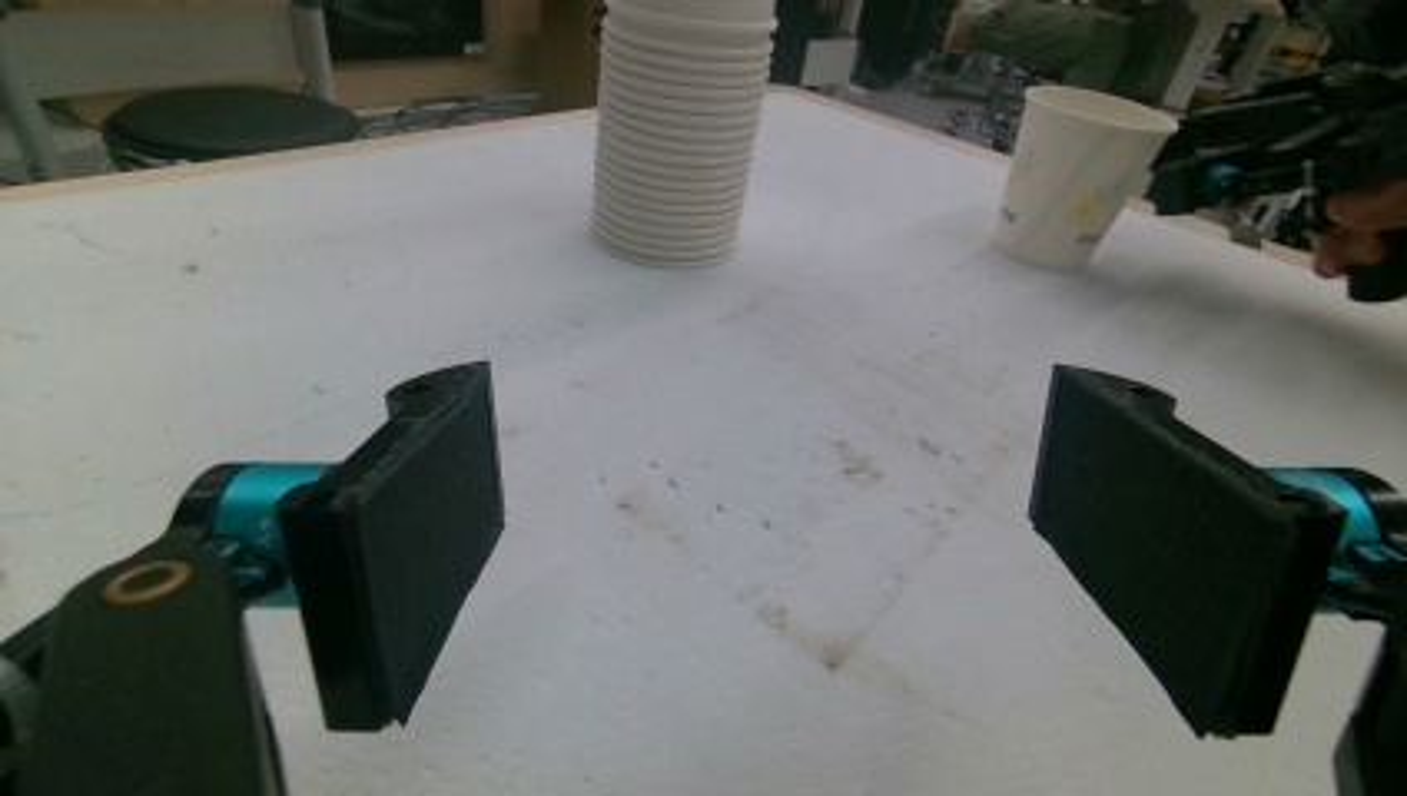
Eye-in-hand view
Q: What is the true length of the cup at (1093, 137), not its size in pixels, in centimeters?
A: 9.2 cm
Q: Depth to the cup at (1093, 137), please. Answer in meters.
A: 0.341 m
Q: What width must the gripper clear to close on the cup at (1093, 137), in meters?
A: 0.059 m
